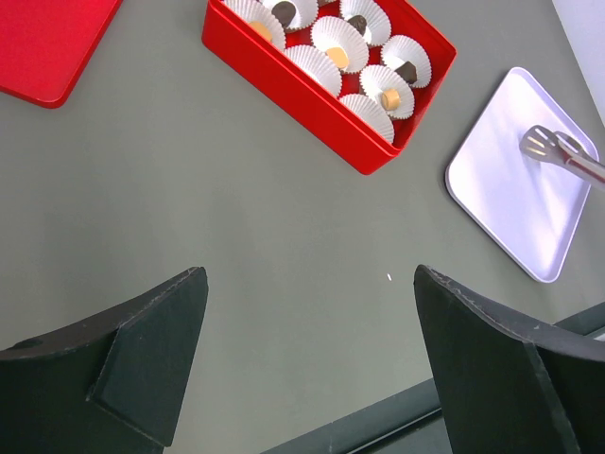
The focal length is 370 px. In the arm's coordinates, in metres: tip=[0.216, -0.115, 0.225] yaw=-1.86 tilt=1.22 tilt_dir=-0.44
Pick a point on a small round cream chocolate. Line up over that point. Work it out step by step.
Small round cream chocolate: pixel (391, 99)
Spot straight below the gripper: (223, 315)
Offset right in the picture ≈ 0.182 m
Offset up in the picture ≈ 0.264 m
Picture right, in the arm's axes = (cos(yaw), sin(yaw)) = (cos(-1.86), sin(-1.86)) = (-0.285, -0.958)
Picture up, in the arm's axes = (-sin(yaw), cos(yaw)) = (0.958, -0.285)
Move = offset right × picture right + offset up × picture up = 0.182 × (-0.285, -0.958) + 0.264 × (0.958, -0.285) = (0.201, -0.250) m
Goal = tip + move = (0.216, -0.115) + (0.201, -0.250) = (0.417, -0.365) m
Length of the move = √(0.201² + (-0.250)²) = 0.321 m
Lined up before the move (within 0.02 m)? 0.321 ≥ 0.02, so no
